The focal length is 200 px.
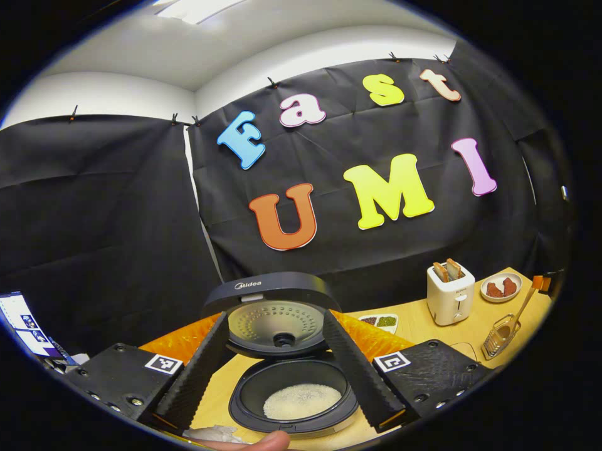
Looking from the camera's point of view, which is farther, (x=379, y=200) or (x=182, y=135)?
(x=182, y=135)

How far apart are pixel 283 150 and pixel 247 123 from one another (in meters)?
0.300

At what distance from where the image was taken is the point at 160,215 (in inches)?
29.42

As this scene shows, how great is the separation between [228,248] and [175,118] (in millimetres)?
961

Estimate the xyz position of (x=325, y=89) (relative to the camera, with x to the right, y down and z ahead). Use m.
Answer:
(0.148, -0.793, 0.799)

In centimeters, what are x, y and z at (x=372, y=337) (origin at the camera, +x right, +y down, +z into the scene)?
(4.6, 7.8, 10.1)

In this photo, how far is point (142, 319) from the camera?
53.1 cm

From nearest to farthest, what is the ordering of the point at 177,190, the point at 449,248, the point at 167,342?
the point at 167,342, the point at 449,248, the point at 177,190

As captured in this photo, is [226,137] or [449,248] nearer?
[449,248]

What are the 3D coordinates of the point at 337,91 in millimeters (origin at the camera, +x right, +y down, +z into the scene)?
(208, -766, 783)

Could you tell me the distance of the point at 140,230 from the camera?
645 millimetres

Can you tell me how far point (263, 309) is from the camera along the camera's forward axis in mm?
261

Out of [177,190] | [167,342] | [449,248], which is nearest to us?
[167,342]

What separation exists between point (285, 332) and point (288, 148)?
83.6 cm

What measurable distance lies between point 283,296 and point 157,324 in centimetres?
78.3

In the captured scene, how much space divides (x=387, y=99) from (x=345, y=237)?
763mm

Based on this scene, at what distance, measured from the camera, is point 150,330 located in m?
0.541

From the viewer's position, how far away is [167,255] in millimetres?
734

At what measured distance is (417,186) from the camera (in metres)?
0.672

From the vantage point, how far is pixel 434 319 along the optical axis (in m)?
0.404

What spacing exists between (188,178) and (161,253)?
1.589 ft

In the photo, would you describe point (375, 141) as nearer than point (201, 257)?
Yes

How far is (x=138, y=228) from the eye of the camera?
638mm
